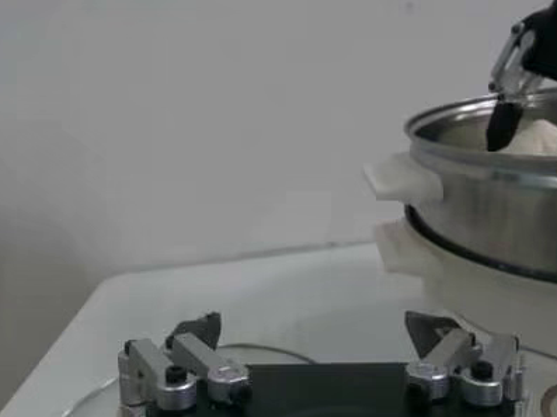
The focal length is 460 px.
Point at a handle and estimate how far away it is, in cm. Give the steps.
Pixel: (403, 181)
Edges: (366, 179), (441, 179)
Apparent size = 441 - 366 = 75 px
True size ≈ 5.4 cm
Depth = focal length · true size / apparent size = 460 · 5.4 / 75 = 33.1 cm
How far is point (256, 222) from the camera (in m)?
0.692
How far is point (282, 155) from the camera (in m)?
0.660
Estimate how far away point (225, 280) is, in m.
0.643
